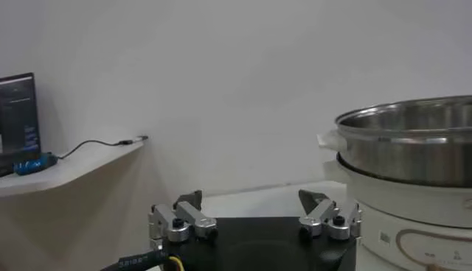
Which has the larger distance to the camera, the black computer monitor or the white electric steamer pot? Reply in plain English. In this photo, of the black computer monitor and the white electric steamer pot, the more distant one is the black computer monitor.
